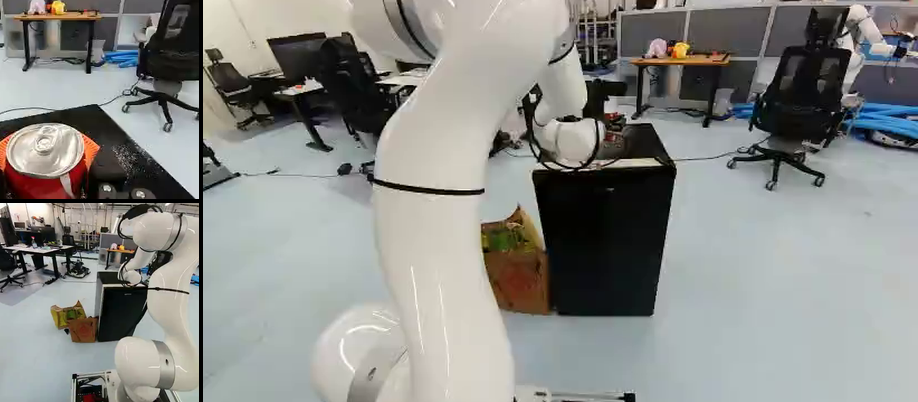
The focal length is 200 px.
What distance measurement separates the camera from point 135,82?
2.663m

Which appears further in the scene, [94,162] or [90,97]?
[90,97]

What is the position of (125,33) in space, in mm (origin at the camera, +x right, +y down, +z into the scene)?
(356, -961, 3203)

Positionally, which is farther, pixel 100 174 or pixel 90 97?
pixel 90 97

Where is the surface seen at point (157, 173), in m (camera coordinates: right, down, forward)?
(0.082, 0.110, 0.331)

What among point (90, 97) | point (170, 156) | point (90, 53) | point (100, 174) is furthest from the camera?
point (90, 53)

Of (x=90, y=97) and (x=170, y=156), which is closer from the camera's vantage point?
(x=170, y=156)

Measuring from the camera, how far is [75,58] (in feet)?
10.346

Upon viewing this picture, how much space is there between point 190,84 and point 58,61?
1.745 m

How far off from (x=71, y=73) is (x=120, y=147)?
246.1cm

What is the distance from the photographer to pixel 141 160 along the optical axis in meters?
0.351

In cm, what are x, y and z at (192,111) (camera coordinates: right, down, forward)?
(83.9, 11.7, 219.0)

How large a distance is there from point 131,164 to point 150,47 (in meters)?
1.611

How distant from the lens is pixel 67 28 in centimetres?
295.4

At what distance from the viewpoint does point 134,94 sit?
2353 millimetres

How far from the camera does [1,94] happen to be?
2.049 metres

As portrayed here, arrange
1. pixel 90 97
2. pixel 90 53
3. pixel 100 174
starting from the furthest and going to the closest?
pixel 90 53, pixel 90 97, pixel 100 174

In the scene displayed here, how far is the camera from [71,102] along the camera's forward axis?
2077 millimetres

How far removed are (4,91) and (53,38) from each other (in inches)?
49.96

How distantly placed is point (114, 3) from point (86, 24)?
17.49 inches

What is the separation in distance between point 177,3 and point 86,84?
4.078 feet

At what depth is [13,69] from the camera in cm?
271.5

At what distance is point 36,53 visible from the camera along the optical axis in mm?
3061
